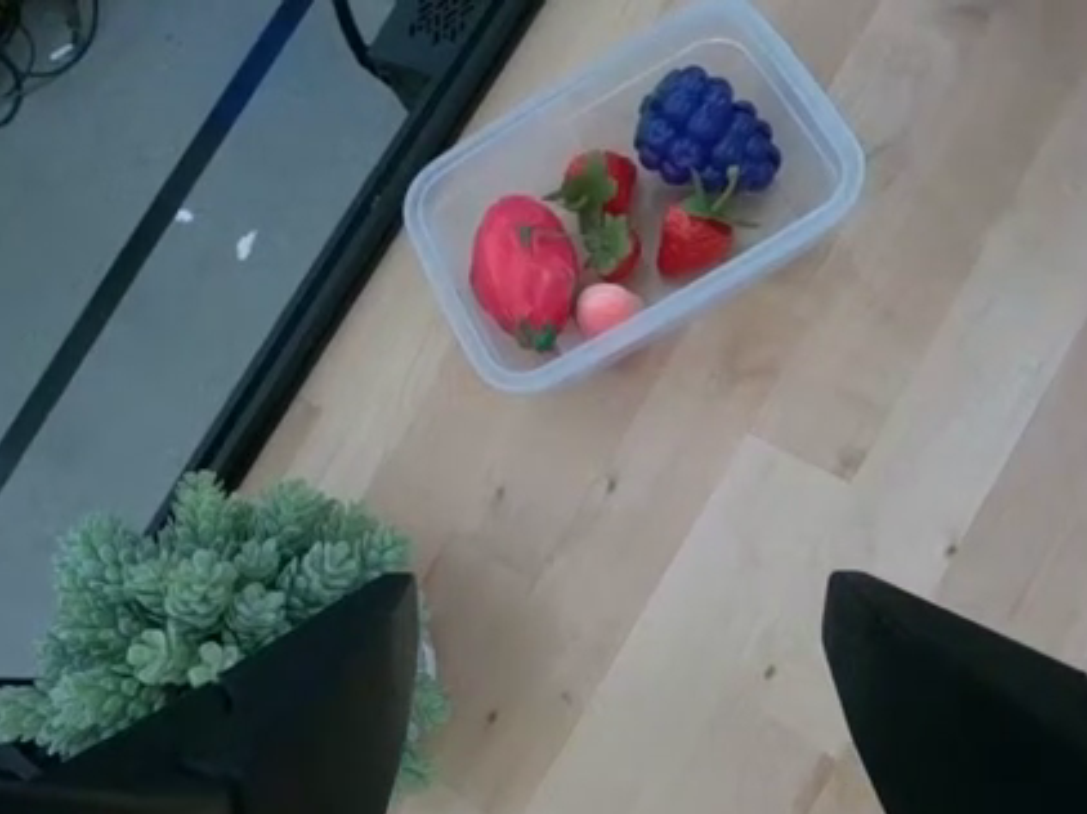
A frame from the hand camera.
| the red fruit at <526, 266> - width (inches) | 1.8 |
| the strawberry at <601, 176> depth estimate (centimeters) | 36.5 |
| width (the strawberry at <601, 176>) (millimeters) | 32 |
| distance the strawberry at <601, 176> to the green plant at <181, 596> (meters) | 0.242 |
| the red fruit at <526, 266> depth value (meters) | 0.350 |
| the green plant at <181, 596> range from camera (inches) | 9.9 |
